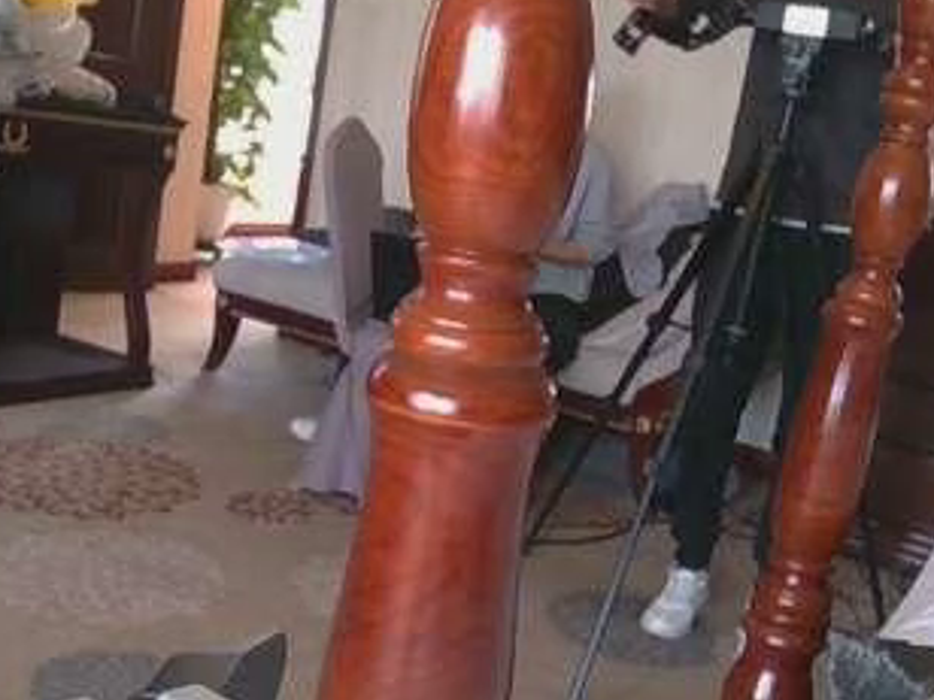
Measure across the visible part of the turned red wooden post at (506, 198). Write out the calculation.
True span ≈ 6.4 cm
Opposite edges: (413, 184), (560, 206)
Span in the image = √((560 - 413)² + (206 - 184)²) = 149 px
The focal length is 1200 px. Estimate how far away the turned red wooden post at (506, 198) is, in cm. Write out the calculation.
Distance = focal length · true span / span in the image = 1200 · 6.4 / 149 = 51.5 cm
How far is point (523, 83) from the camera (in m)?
0.503
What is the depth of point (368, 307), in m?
2.910
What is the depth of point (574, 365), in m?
3.294
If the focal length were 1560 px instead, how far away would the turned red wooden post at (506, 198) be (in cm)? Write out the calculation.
Distance = focal length · true span / span in the image = 1560 · 6.4 / 149 = 67.0 cm
